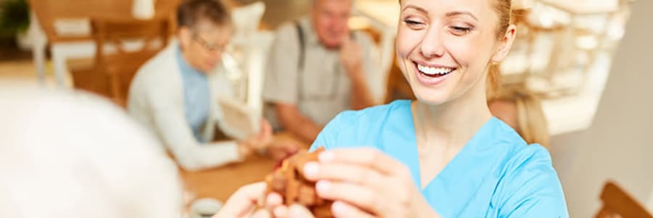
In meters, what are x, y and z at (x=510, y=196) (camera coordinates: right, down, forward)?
(0.16, 0.08, 0.50)

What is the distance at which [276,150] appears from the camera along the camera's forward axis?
1400 mm

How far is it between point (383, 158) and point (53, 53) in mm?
2028

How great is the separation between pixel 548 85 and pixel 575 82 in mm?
141

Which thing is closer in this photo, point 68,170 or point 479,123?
point 68,170

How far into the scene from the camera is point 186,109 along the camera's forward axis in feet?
5.34

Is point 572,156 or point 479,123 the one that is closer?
point 479,123

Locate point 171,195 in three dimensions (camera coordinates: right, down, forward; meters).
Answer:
(-0.09, 0.05, 0.34)

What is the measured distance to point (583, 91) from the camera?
2688 mm

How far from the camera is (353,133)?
22.7 inches

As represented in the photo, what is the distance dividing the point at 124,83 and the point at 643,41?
1532 mm

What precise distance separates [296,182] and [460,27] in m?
0.19

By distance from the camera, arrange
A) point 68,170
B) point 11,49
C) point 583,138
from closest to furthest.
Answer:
1. point 68,170
2. point 583,138
3. point 11,49

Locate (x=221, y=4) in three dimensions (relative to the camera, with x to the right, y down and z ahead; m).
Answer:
(-0.29, -0.29, 1.61)

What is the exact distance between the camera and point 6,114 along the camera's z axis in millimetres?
291

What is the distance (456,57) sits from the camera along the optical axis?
1.58 feet

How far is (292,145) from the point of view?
54.0 inches

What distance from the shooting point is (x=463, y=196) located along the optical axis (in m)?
0.52

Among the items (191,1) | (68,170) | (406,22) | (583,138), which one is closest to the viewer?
(68,170)

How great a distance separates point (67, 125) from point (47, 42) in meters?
2.35

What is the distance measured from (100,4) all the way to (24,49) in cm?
164

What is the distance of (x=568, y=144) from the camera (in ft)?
5.90

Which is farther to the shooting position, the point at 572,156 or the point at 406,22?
the point at 572,156
